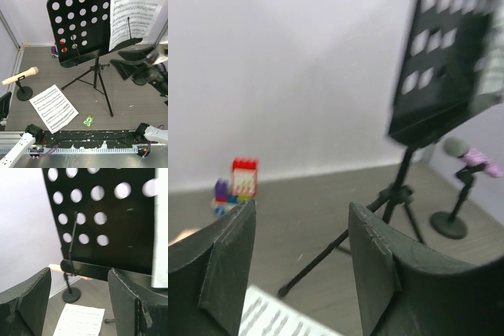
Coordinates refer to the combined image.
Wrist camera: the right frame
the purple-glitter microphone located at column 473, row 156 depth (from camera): 0.789 metres.
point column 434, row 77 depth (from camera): 0.403 metres.
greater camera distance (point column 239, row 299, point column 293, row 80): Point column 293, row 80.
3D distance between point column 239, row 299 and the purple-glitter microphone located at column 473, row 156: 0.779 metres.
